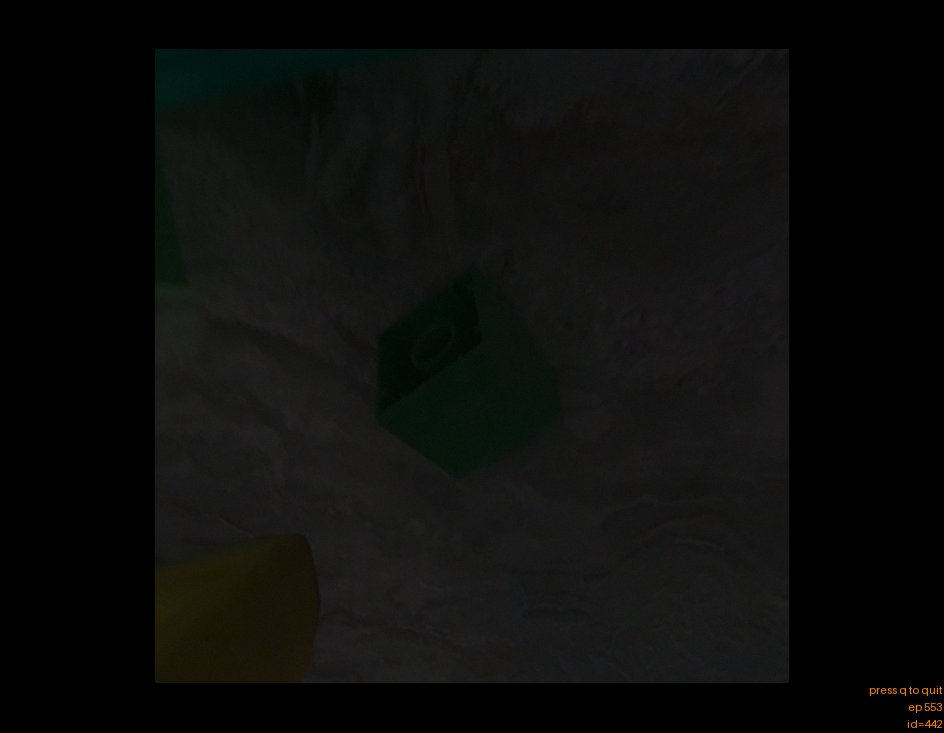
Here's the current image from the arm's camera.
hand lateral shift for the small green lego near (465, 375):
2.2 cm to the left
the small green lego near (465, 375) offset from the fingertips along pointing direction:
5.8 cm
